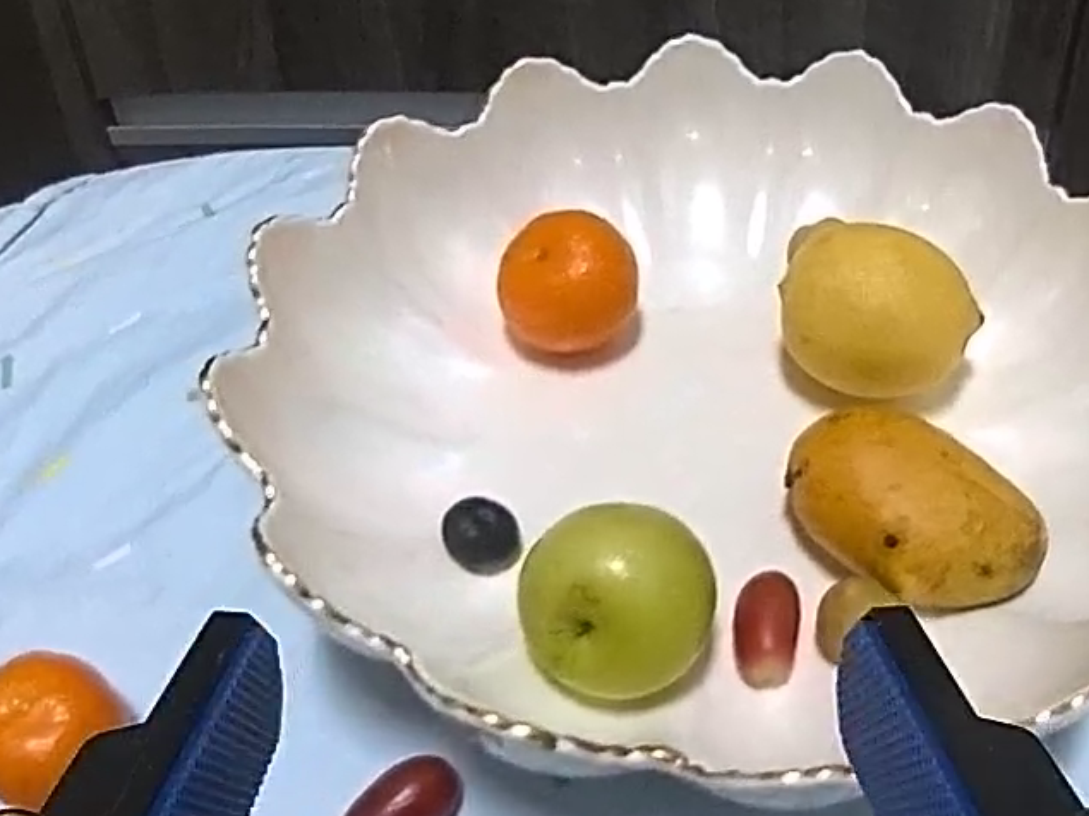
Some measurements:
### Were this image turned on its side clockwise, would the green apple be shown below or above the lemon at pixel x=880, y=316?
above

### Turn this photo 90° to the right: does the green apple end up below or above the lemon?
above

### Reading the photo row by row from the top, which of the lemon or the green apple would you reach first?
the lemon

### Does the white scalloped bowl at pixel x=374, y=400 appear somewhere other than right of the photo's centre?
yes

